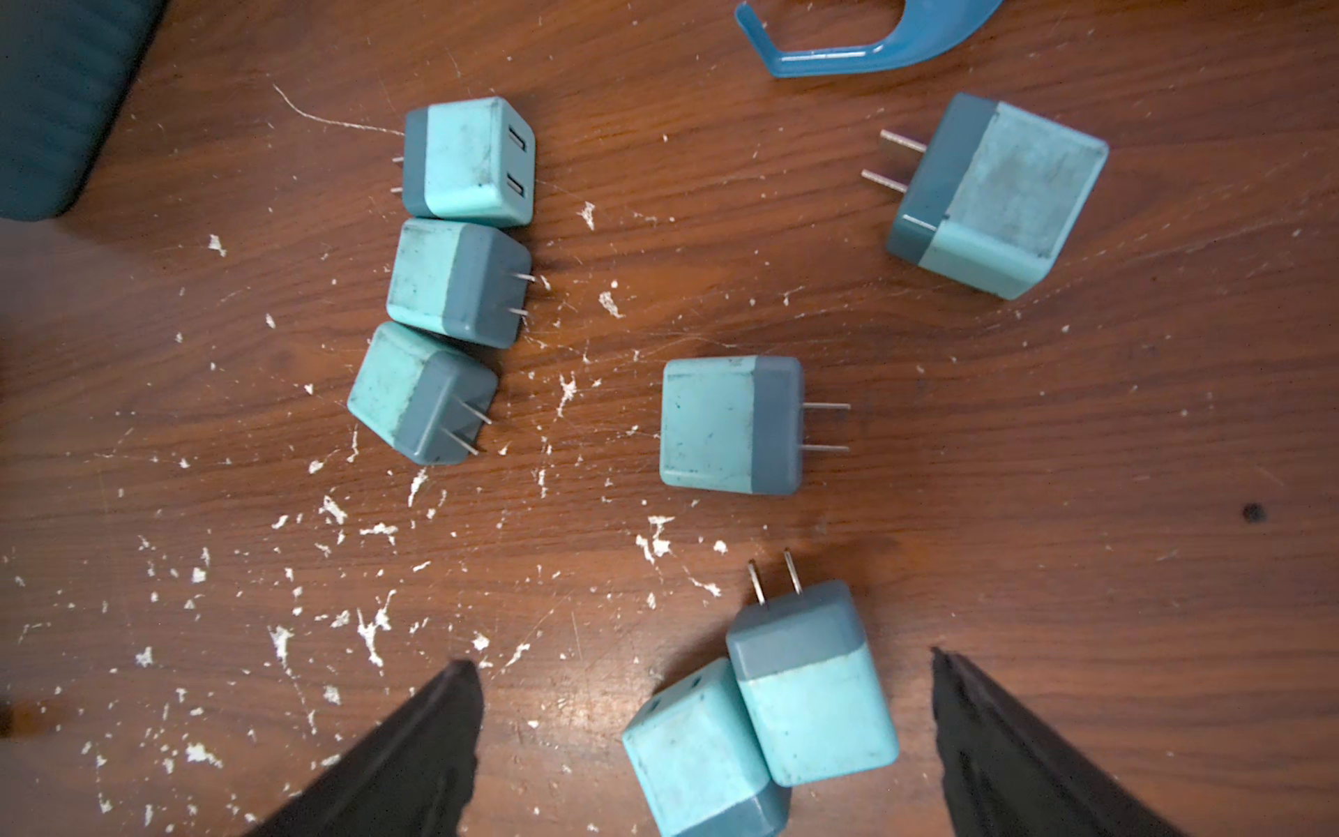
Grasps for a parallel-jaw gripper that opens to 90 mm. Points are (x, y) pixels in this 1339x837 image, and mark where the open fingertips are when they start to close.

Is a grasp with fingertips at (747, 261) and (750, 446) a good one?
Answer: No

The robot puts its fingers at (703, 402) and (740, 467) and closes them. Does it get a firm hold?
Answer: No

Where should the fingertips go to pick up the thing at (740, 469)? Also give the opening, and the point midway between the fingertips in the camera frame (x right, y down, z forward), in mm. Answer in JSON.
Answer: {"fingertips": [[748, 521], [750, 333]], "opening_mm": 64, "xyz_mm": [23, 2, 171]}

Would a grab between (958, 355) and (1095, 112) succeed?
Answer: Yes

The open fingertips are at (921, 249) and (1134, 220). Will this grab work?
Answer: No

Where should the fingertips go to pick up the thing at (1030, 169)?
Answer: [[878, 179], [1085, 260]]

